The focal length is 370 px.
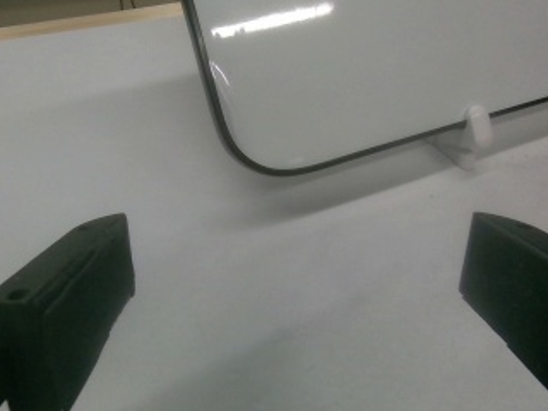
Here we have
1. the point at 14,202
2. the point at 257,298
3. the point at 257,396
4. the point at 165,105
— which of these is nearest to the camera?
the point at 257,396

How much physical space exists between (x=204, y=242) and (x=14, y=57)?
0.840 feet

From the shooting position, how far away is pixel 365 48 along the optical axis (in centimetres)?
17.8

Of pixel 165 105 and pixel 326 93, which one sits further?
pixel 165 105

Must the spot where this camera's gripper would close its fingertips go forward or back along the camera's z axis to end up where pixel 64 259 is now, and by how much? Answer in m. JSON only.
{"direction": "back", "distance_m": 0.045}

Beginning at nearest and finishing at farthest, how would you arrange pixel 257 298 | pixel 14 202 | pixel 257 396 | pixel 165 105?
pixel 257 396, pixel 257 298, pixel 14 202, pixel 165 105

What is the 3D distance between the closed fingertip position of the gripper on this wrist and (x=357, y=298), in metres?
0.07

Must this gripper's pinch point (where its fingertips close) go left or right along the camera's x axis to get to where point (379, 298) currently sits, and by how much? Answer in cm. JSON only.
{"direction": "right", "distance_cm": 4.1}

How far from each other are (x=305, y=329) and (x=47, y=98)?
9.57 inches

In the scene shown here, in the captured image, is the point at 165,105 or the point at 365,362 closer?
the point at 365,362

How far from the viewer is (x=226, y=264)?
0.18 m

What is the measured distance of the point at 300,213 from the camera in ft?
0.64

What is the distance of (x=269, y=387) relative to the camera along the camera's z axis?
0.14 m

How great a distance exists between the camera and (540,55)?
21.6cm

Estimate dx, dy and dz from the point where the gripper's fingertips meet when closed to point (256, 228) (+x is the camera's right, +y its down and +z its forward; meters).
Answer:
(-0.015, 0.004, 0.076)

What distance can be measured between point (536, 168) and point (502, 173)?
2.2 centimetres

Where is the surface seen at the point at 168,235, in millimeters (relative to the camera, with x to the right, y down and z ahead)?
(-53, 15, 186)

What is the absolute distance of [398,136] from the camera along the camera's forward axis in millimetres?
189

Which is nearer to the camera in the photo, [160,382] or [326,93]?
[160,382]

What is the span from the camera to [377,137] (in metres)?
0.18

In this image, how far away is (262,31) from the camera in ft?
0.53

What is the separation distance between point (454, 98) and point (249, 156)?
11.6cm

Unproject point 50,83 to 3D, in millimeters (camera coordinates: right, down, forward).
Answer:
(-169, -93, 273)

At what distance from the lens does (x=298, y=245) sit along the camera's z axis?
0.18 meters

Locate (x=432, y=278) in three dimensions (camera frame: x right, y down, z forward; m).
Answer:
(0.073, 0.033, 0.173)

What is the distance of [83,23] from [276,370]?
393mm

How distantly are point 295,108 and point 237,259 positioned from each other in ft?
0.25
